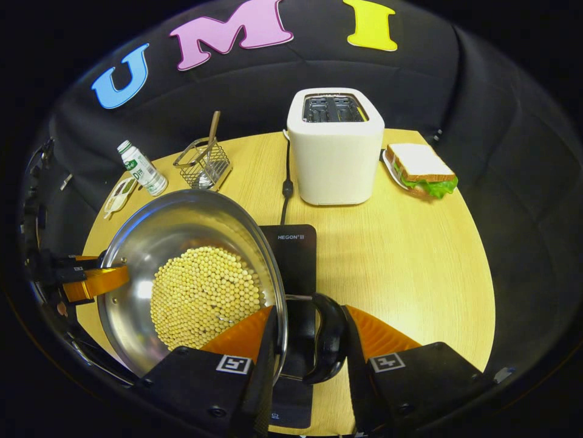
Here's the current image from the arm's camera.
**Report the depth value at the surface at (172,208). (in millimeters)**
204 millimeters

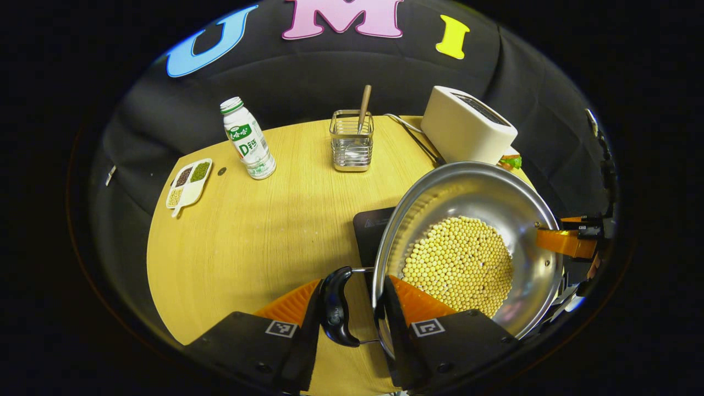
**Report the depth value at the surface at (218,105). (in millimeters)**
363 millimeters

